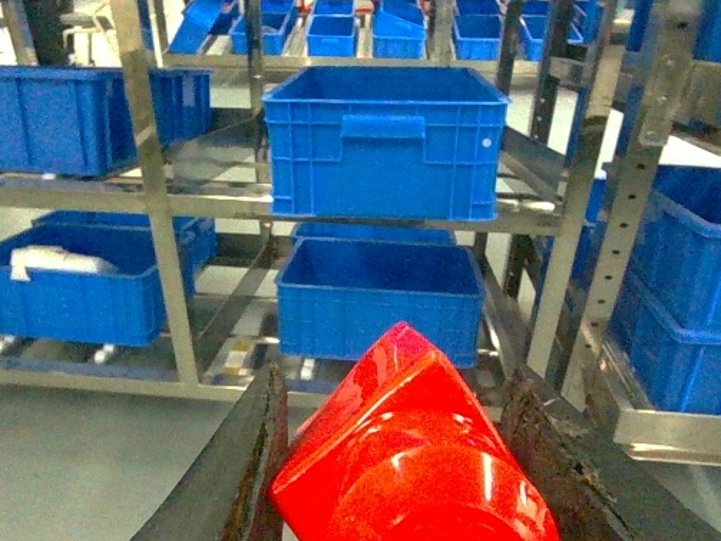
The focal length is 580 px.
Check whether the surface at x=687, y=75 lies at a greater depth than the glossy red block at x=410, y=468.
yep
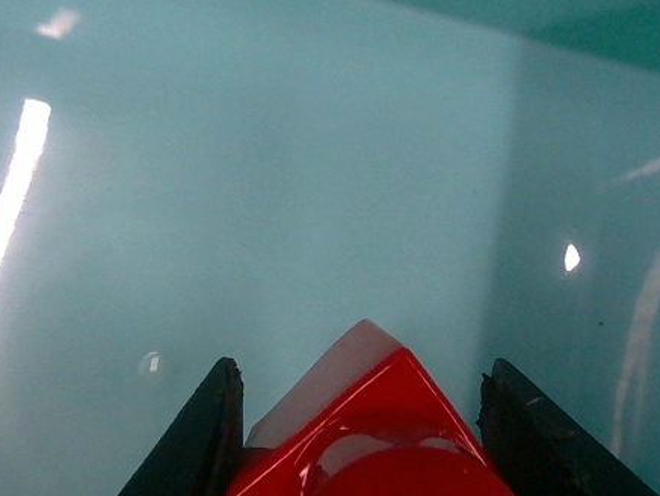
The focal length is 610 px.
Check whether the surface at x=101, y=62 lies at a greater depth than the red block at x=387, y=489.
yep
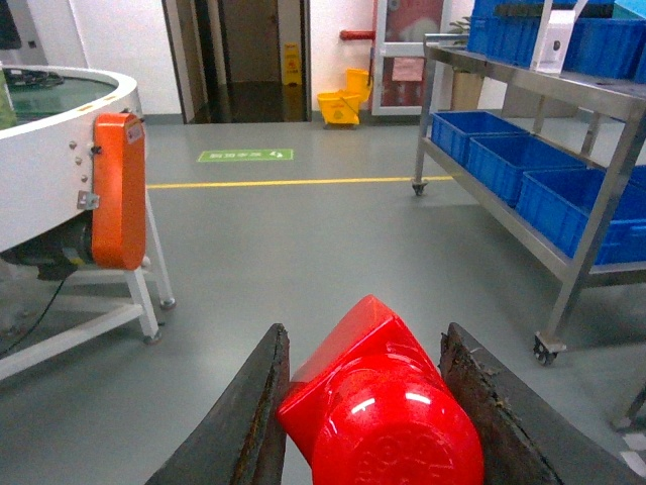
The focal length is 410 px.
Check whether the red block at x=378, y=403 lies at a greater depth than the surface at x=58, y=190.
nope
